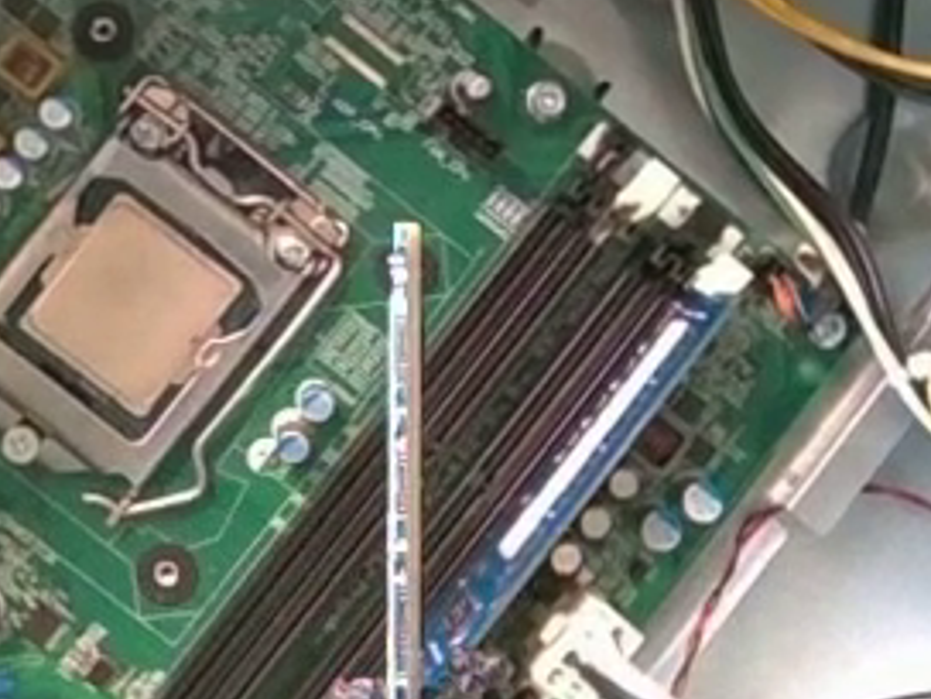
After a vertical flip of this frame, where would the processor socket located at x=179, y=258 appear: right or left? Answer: left
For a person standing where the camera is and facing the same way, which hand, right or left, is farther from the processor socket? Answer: right
